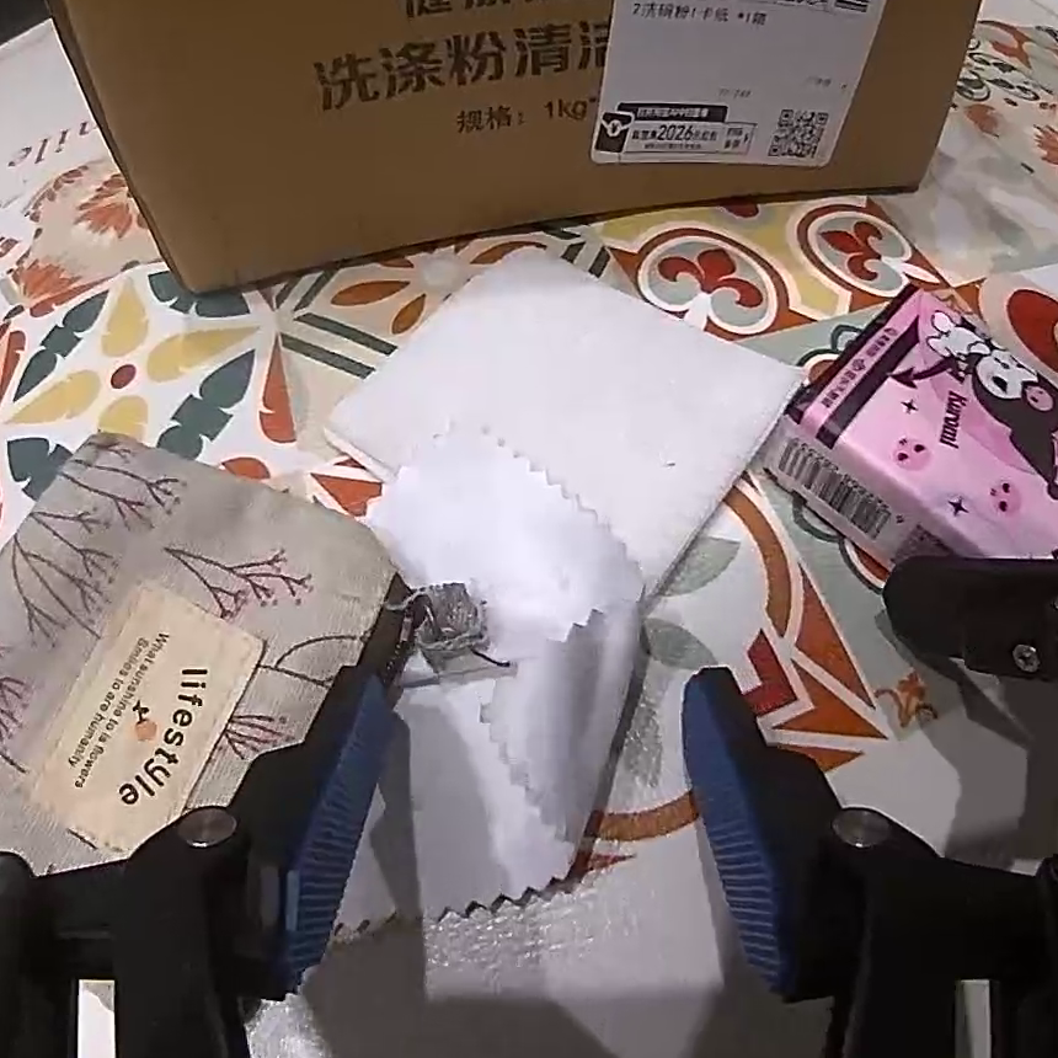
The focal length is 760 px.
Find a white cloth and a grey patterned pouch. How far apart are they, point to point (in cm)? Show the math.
White cloth: pixel (626, 404), depth ≈ 15.9 cm
Grey patterned pouch: pixel (169, 620), depth ≈ 12.1 cm
Offset in the image plane ≈ 9.3 cm
Depth offset = 15.9 − 12.1 = 3.8 cm
Distance = √(offset in the image plane² + depth offset²) = √(9.3² + 3.8²) = 10.0 cm
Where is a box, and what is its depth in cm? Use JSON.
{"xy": [926, 442], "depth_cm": 12.4}
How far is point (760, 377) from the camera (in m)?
0.161
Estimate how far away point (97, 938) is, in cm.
6.2
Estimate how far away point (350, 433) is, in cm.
15.9
